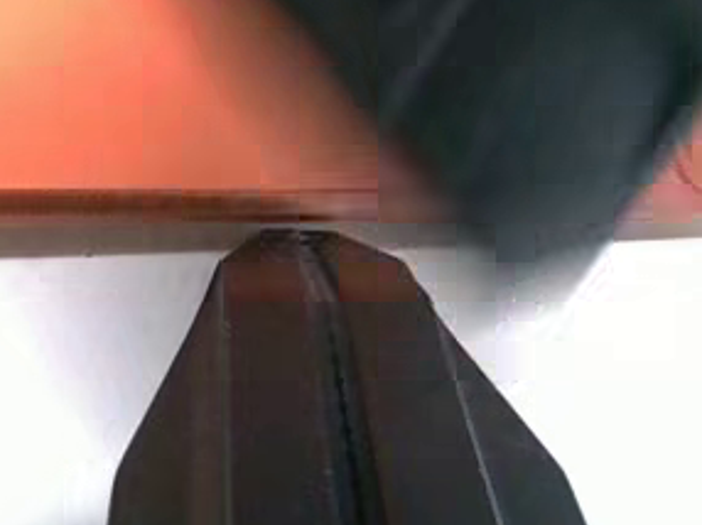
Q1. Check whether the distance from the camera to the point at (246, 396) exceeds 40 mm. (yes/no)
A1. Yes.

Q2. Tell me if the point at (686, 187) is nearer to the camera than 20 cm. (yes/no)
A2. Yes.

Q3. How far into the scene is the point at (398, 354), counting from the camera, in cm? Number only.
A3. 7.2

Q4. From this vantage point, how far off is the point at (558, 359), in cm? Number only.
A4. 13.5

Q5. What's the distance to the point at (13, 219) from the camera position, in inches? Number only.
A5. 3.1

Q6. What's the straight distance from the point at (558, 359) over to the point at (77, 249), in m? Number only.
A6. 0.068

